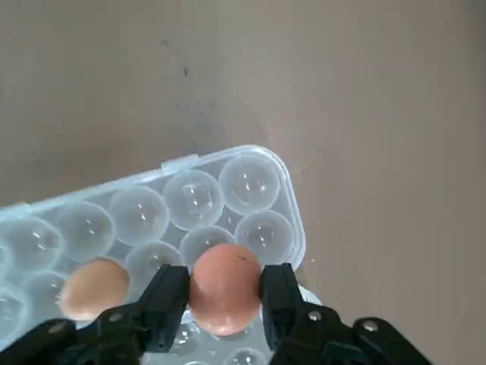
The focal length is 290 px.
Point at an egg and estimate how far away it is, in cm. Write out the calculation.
Location: (225, 275)
Edges: (222, 335), (227, 243)
Size in pixels = sqrt((227 - 222)**2 + (335 - 243)**2) = 92 px
Physical size ~ 4.1 cm
Distance = focal length * physical size / size in pixels = 290 * 4.1 / 92 = 12.9 cm
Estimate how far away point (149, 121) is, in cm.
26.7
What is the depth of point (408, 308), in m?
0.275
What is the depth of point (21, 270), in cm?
25.3
